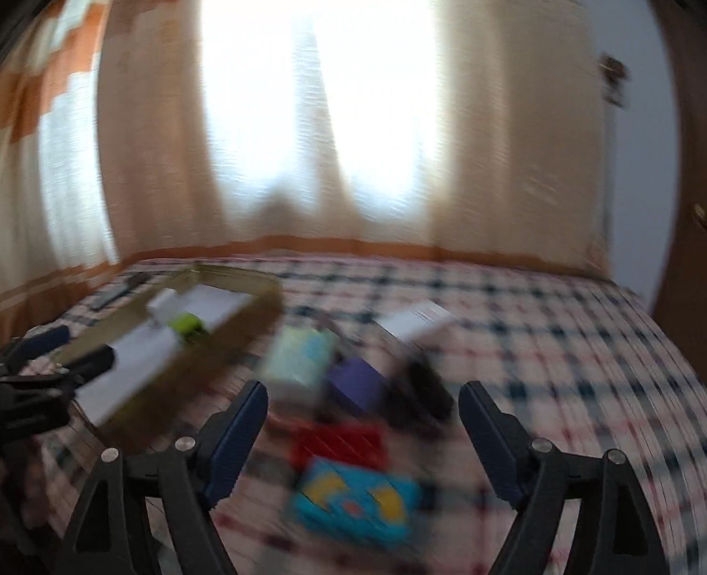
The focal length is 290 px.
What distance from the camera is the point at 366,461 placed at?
16.3 cm

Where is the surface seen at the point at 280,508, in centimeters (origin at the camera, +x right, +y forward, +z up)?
(-5.1, 14.8, -14.6)

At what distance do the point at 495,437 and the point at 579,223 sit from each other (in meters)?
0.528

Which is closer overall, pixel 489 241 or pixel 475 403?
pixel 475 403

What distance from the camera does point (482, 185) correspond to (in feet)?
1.409

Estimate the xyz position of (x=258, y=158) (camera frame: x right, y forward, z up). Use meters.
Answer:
(-0.184, 0.504, 0.252)

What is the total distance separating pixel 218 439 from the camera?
0.069 meters

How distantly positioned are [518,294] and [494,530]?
0.349 m

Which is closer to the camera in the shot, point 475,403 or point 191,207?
point 475,403

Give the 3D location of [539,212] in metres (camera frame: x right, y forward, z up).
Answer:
(0.321, 0.420, 0.137)

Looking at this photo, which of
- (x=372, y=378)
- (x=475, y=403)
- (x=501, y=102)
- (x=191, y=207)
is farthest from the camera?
(x=191, y=207)

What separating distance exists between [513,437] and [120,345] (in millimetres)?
440

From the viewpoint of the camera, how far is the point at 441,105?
1.286 feet

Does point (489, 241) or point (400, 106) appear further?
point (489, 241)

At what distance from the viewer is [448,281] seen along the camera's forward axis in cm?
43.9

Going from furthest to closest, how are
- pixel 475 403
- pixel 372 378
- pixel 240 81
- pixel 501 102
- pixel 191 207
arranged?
pixel 191 207 → pixel 240 81 → pixel 501 102 → pixel 372 378 → pixel 475 403

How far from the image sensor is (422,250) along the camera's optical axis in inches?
20.19

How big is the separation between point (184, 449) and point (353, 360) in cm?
18.4

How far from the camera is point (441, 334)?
0.982 feet

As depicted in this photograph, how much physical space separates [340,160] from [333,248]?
0.550 ft

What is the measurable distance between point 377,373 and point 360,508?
12.2 cm

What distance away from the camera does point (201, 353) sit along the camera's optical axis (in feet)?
0.792

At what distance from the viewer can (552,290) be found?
39.7 centimetres
